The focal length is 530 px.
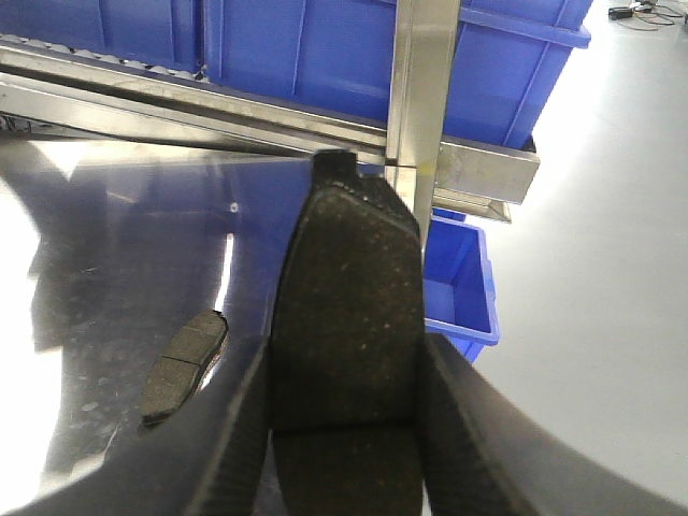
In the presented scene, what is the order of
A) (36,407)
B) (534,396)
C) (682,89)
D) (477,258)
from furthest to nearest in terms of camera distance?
(682,89)
(534,396)
(477,258)
(36,407)

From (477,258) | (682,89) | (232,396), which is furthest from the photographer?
(682,89)

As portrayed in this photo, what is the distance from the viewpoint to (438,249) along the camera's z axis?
1.331m

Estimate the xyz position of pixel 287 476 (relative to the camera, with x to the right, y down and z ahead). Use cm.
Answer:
(-1.2, 5.2, 11.9)

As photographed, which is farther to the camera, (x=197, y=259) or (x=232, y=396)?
(x=197, y=259)

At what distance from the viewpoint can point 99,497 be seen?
0.204 ft

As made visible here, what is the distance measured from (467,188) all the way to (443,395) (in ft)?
2.099

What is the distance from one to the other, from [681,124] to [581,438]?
78.01 inches

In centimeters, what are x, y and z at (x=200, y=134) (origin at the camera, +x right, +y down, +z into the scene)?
(-17.9, -13.4, 66.7)

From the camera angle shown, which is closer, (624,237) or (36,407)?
(36,407)

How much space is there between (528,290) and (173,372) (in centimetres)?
147.9

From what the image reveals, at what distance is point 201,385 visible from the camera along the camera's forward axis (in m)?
0.389

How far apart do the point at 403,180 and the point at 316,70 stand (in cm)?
19.6

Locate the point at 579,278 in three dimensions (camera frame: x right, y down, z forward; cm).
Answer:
(76.4, 12.1, 172.5)

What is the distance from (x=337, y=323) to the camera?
11.2 centimetres

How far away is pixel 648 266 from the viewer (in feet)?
5.836

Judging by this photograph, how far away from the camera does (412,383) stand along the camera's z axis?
0.113 meters

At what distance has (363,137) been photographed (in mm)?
682

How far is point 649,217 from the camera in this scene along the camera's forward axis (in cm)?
199.1

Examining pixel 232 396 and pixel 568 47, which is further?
pixel 568 47

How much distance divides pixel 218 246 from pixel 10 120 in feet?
1.346

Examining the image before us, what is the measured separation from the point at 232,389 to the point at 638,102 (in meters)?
3.182

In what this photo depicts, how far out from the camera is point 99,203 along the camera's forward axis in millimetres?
560
